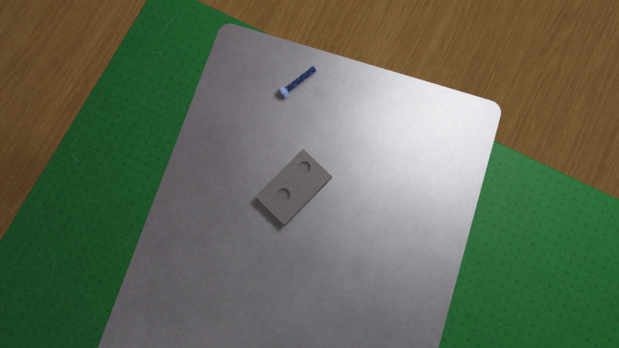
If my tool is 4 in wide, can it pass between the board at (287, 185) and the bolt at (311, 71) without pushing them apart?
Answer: Nope.
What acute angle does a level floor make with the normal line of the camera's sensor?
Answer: 80°.
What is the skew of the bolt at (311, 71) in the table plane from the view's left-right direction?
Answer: 38°.
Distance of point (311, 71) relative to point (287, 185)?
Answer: 5 in.
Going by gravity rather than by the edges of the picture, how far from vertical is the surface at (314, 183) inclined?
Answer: 90°.
